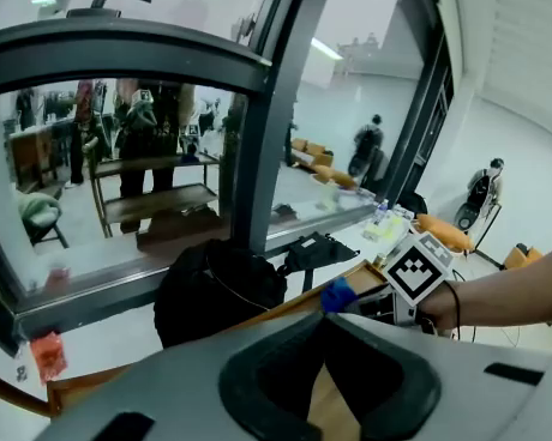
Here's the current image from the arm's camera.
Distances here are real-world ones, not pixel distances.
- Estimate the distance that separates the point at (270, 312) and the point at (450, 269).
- 26.9 cm
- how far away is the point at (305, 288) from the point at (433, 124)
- 232.8 cm
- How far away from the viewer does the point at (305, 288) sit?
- 70.6 cm
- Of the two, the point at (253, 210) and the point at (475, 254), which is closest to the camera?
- the point at (253, 210)
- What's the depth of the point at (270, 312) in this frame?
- 27.6 cm
